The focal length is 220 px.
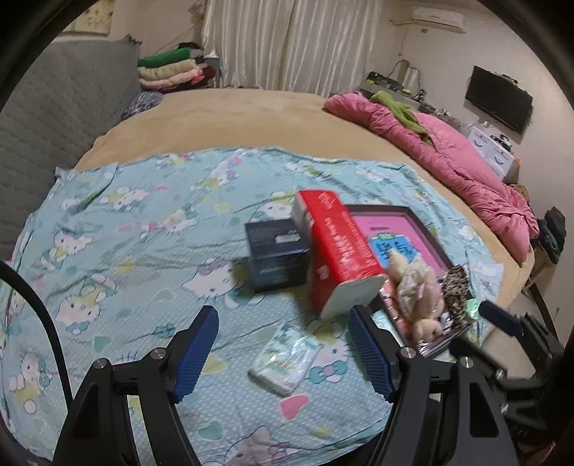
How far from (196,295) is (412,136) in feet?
3.530

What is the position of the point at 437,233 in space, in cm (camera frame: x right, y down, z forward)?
(36.0, -4.1, 42.9)

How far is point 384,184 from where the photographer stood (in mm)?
580

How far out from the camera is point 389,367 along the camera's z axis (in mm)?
67

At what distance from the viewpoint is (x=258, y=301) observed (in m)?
0.293

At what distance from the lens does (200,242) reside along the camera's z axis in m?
0.344

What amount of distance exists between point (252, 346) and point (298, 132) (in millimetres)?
762

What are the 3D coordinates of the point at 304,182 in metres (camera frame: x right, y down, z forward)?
(0.046, -0.162, 0.508)

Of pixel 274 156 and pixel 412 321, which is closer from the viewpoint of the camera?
pixel 412 321

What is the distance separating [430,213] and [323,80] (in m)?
2.837

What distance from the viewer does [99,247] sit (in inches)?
11.26

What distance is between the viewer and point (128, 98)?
2.822ft

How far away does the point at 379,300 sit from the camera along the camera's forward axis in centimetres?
28.3

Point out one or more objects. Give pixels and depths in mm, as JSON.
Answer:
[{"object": "beige plush toy", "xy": [418, 294], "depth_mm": 257}, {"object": "red tissue box", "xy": [339, 247], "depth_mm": 260}, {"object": "cartoon-print sheet", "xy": [118, 229], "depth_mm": 323}, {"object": "small tissue pack", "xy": [285, 362], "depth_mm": 222}]

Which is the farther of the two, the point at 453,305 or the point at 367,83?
the point at 367,83

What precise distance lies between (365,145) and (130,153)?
33.99 inches

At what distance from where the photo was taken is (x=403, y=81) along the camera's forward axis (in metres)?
2.346
